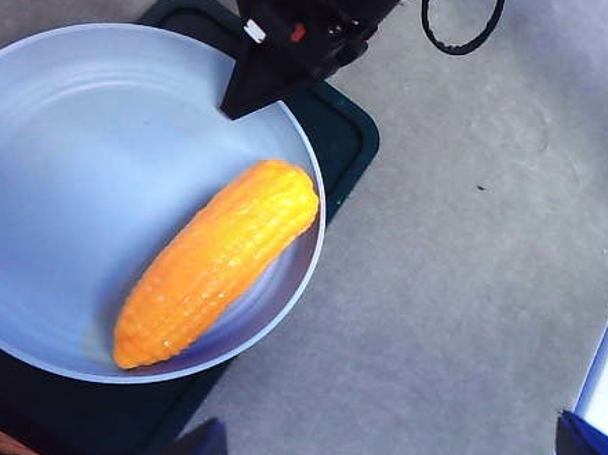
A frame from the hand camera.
Q1. Suppose a robot drags the light-blue plate at (87, 144) a little to the left. Relative to the image, is that toward the centre or away from the centre?
A. away from the centre B. toward the centre
A1. A.

Q2. After a vertical flip (top swapped with bottom), which half of the image would the part of the black tray at (90, 426) be in, right or left?
A. right B. left
A2. B.

